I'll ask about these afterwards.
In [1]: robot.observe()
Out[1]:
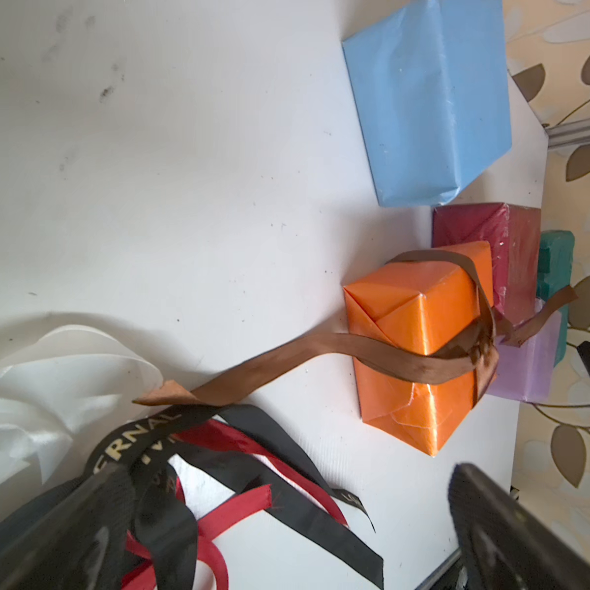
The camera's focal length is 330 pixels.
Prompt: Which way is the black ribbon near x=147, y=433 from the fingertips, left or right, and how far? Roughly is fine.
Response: left 7 centimetres

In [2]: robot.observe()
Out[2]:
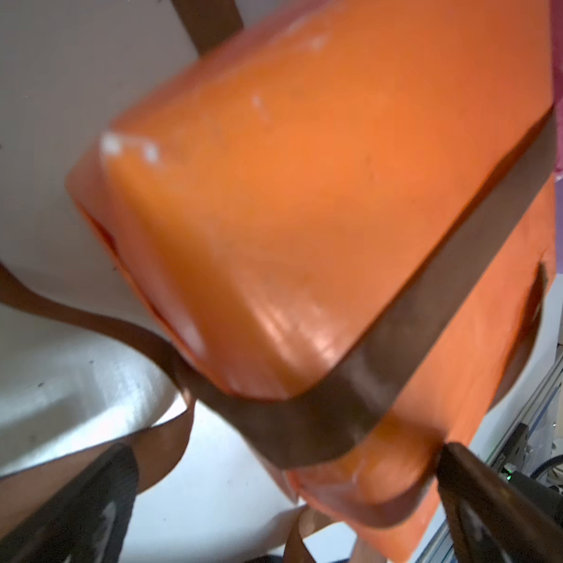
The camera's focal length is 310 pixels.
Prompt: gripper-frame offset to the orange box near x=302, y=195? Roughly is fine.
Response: right 0 centimetres, up 8 centimetres and back 1 centimetre

